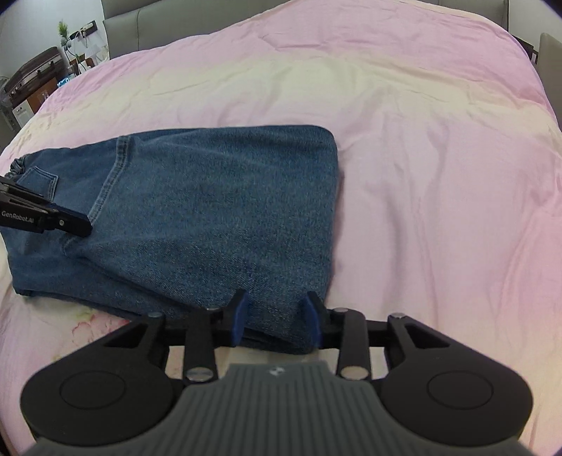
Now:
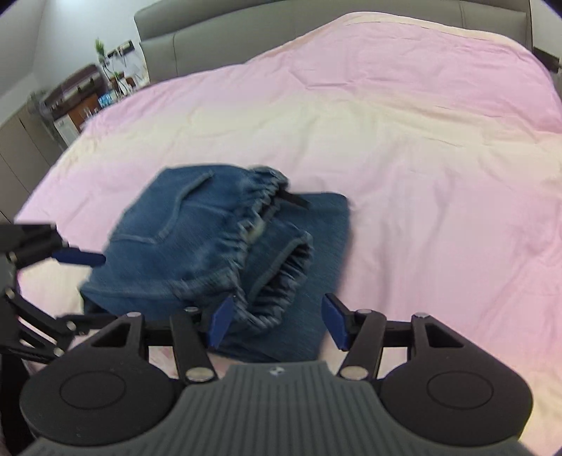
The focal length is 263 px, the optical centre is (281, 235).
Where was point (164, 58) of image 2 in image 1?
[127, 36]
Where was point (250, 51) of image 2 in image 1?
[215, 25]
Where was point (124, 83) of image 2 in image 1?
[84, 64]
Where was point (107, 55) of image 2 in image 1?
[70, 37]
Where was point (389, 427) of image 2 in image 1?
on the gripper
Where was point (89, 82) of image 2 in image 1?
[49, 66]
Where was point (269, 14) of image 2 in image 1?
out of view
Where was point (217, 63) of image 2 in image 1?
[181, 38]
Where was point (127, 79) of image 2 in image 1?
[87, 60]
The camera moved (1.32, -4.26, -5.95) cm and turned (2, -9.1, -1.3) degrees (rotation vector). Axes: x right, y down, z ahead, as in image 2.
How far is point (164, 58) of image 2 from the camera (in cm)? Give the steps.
Match in image 1: (127, 36)
Lens distortion: too large to triangulate
Depth ≈ 97.9 cm
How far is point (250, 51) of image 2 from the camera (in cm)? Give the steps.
Match in image 1: (215, 25)
Lens distortion: too large to triangulate
Depth ≈ 81.6 cm
